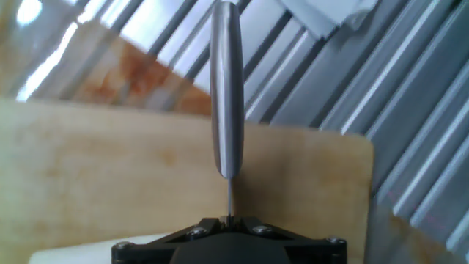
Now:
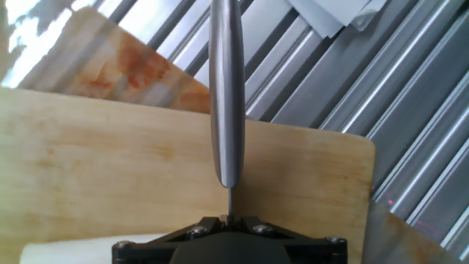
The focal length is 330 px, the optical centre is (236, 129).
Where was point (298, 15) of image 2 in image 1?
[292, 16]
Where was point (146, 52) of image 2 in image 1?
[147, 59]
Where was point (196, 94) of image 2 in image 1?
[197, 98]
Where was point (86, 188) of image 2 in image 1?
[92, 193]
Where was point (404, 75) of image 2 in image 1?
[403, 73]
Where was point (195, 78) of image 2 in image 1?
[195, 81]
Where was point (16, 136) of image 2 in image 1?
[24, 144]
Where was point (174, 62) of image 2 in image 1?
[175, 67]
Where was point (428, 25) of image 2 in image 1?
[425, 23]
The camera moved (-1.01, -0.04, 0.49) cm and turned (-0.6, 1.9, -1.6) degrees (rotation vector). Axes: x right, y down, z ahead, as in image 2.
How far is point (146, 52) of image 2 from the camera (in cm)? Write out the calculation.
Same point in image 1: (147, 59)
Lens distortion: small
With the camera's turn undone = (147, 59) rotated by (0.6, -1.9, 1.6) degrees = (137, 52)
Shift in x = 137 - 146 = -9 px, too small to triangulate
Estimated depth: about 29.4 cm
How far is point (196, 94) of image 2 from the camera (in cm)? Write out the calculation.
Same point in image 1: (197, 98)
Lens distortion: small
With the camera's turn undone = (197, 98) rotated by (0.6, -1.9, 1.6) degrees = (187, 93)
Shift in x = 187 - 196 = -9 px, too small to triangulate
Estimated depth: about 29.6 cm
